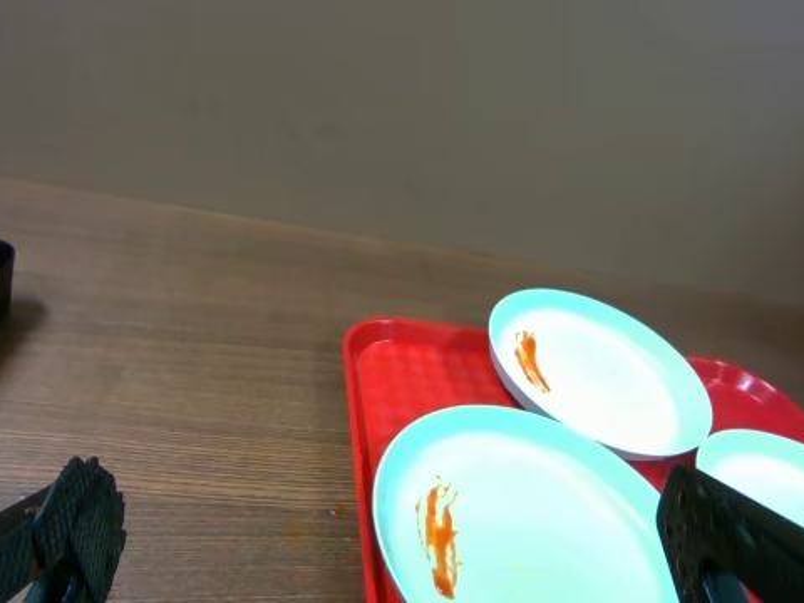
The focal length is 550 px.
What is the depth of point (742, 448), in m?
0.394
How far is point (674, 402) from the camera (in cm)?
43.6
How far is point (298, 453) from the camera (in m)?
0.320
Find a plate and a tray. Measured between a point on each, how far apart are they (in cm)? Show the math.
Plate: at (592, 369), depth: about 45.8 cm
Tray: at (419, 371), depth: about 41.6 cm
Gap across the image: about 14.8 cm
Depth gap = 45.8 - 41.6 = 4.2 cm
Straight-line distance = sqrt(gap across the image^2 + depth gap^2) = sqrt(14.8^2 + 4.2^2) = 15.4 cm
